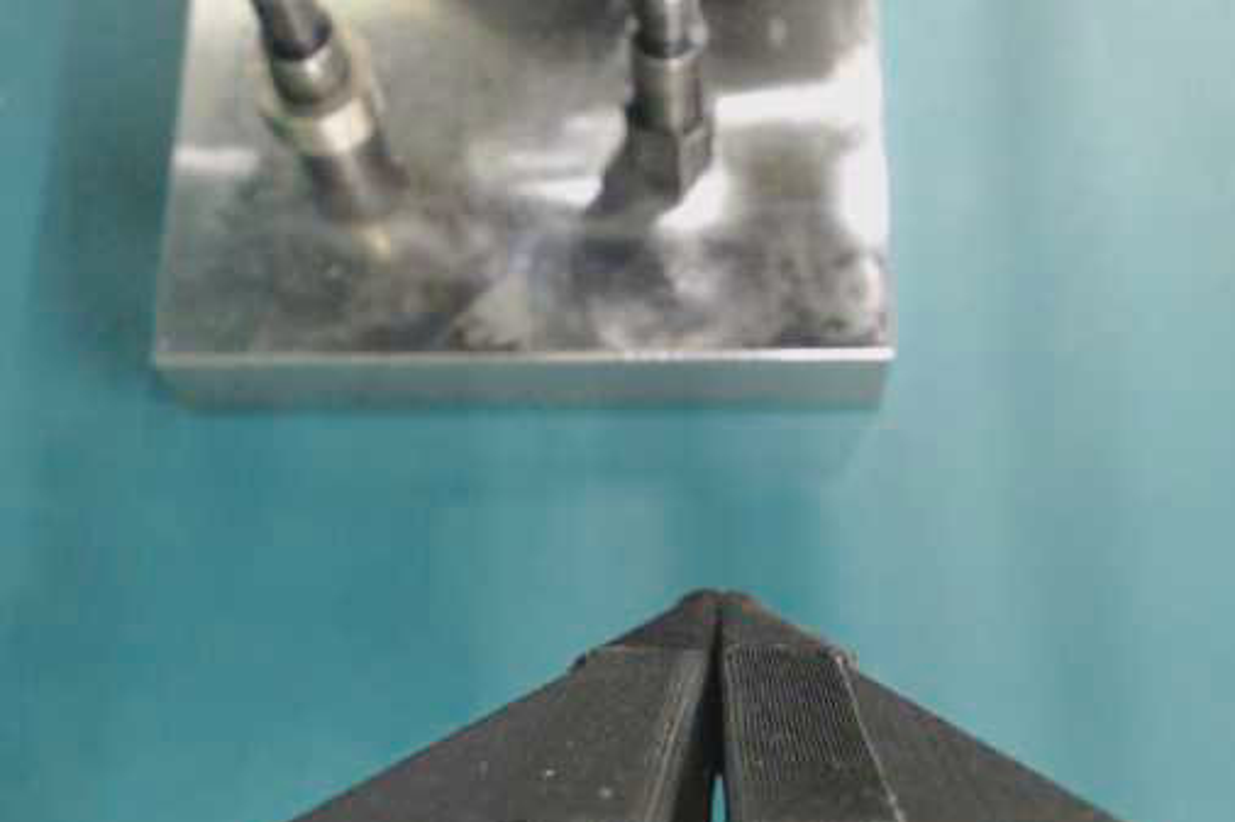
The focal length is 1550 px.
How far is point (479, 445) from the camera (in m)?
0.326
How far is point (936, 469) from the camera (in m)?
0.324
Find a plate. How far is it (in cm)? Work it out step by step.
Pixel: (525, 315)
Endpoints: (172, 202), (887, 202)
Span in the image = 887 − 172 = 715 px
True span ≈ 14.7 cm
Depth = focal length × true span ÷ span in the image = 1550 × 14.7 ÷ 715 = 31.9 cm
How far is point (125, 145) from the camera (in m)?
0.349
